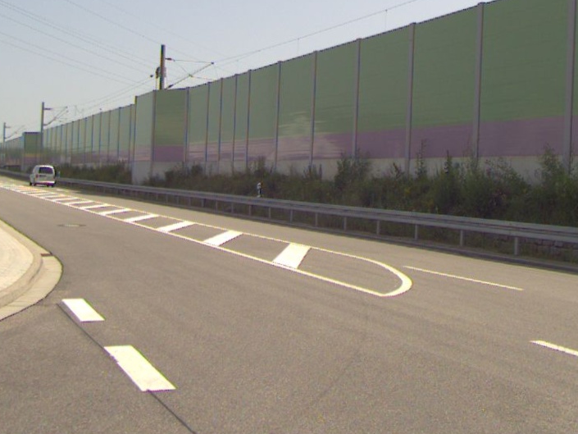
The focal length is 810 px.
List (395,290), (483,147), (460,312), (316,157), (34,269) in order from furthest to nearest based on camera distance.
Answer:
(316,157)
(483,147)
(34,269)
(395,290)
(460,312)

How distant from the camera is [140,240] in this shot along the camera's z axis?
1652 cm

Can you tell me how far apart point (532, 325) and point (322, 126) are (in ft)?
84.9

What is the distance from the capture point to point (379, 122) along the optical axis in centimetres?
2993

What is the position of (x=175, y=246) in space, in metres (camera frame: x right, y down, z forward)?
(-2.26, 0.55, 15.88)

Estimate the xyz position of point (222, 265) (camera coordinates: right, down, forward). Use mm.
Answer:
(-1090, 736, 12996)

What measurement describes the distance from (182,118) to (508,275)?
40027 mm

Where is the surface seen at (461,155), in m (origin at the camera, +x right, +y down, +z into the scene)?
(5.35, -1.87, 25.41)

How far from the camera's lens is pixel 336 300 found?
978cm

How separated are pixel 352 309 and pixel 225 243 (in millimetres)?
7844

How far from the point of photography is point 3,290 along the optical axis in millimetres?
9634

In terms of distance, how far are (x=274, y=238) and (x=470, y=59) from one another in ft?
34.5

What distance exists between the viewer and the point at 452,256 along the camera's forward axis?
16304mm

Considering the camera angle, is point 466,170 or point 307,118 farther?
point 307,118

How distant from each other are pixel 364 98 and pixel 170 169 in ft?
70.4

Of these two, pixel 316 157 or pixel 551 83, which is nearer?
pixel 551 83

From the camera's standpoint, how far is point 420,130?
27.6m

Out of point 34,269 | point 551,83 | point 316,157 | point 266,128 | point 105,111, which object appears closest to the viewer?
point 34,269

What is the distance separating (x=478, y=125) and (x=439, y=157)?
6.59 feet

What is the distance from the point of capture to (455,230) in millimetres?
20559

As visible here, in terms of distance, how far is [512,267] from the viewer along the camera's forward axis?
1479 cm

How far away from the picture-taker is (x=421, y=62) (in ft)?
90.2
